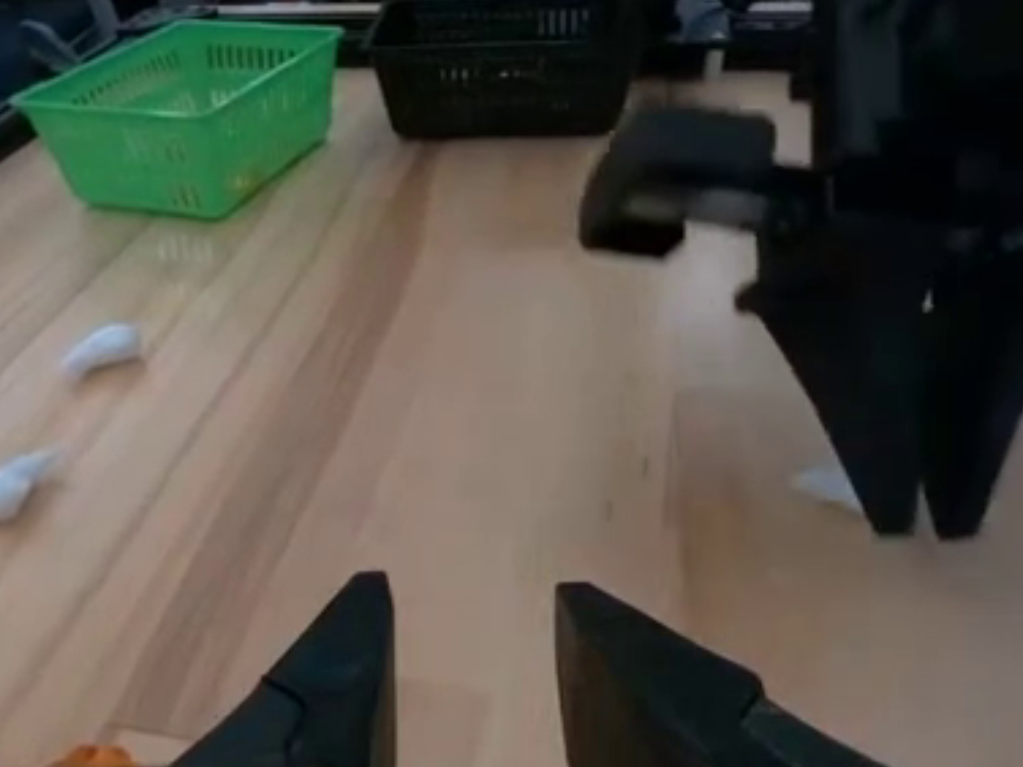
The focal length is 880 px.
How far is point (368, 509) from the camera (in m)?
0.272
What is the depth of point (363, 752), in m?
0.064
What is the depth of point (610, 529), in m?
0.260
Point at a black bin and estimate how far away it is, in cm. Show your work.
Location: (499, 63)
Edges: (377, 68), (635, 63)
Span in pixels = sqrt((635 - 377)^2 + (68 - 63)^2) = 258 px
True span: about 13.9 cm
Depth = focal length * true span / span in pixels = 880 * 13.9 / 258 = 47.4 cm
